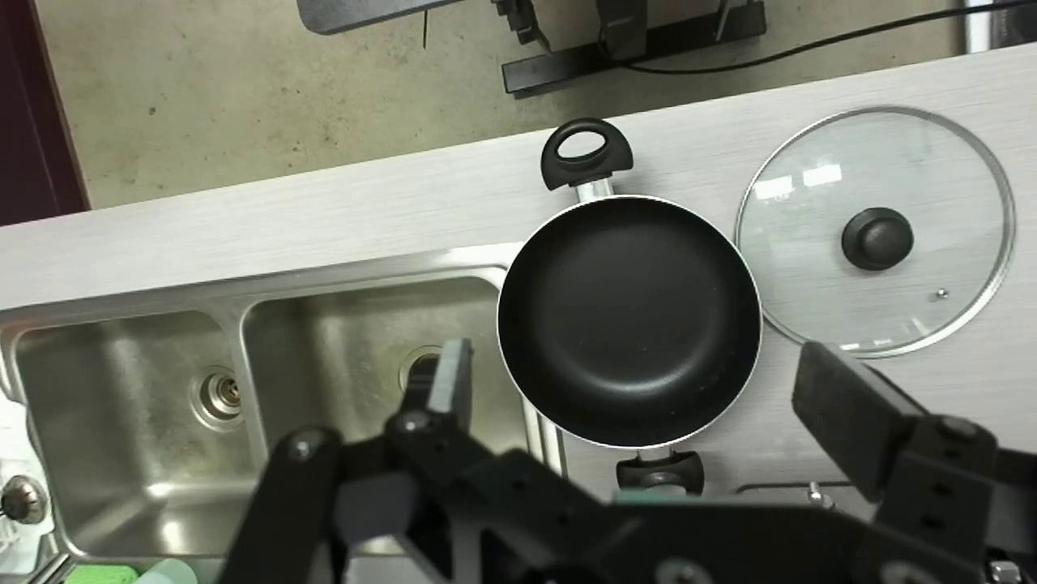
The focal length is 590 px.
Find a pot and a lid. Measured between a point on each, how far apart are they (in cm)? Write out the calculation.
Pot: pixel (633, 308), depth ≈ 66.8 cm
Lid: pixel (817, 285), depth ≈ 62.0 cm
Gap in the image plane ≈ 18.5 cm
Depth gap = 66.8 - 62.0 = 4.8 cm
Straight-line distance = sqrt(gap in the image plane^2 + depth gap^2) = sqrt(18.5^2 + 4.8^2) = 19.1 cm
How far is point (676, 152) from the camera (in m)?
0.621
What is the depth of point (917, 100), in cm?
56.0
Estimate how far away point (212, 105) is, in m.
1.732
